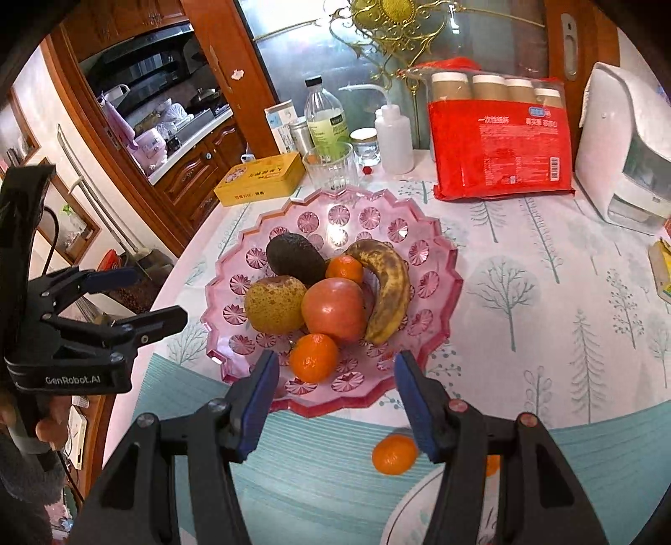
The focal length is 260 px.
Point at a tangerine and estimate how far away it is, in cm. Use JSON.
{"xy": [313, 356], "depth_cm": 20.8}
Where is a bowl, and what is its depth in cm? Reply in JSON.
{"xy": [419, 253], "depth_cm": 26.7}
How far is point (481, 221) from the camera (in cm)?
32.6
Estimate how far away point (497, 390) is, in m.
0.21
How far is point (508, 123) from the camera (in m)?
0.25
